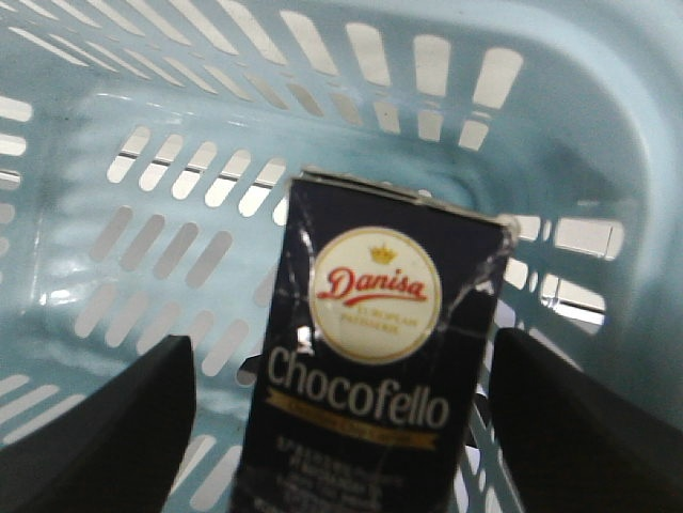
[request] Should the TCP slide left or right to align with the blue basket at (160,122)?
[reply] Left
[request] How much does the wrist need to advance for the fingertips to be even with the blue basket at (160,122)? Roughly is fine.
[reply] ~16 cm
[request] Q: fingertip offset to the Chocofello cookie carton at (390,278) in gripper frame? Roughly is fine.
[reply] 1 cm right, 3 cm up, 2 cm back
